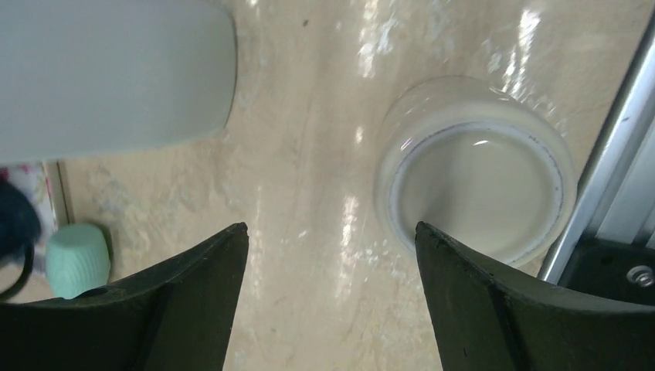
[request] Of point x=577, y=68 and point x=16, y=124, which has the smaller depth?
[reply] Point x=16, y=124.
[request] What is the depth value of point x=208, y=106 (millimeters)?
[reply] 211 millimeters.
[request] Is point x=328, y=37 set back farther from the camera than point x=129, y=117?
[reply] Yep.
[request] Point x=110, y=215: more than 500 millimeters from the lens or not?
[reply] Nope.
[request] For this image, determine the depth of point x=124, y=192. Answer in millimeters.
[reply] 281 millimeters.
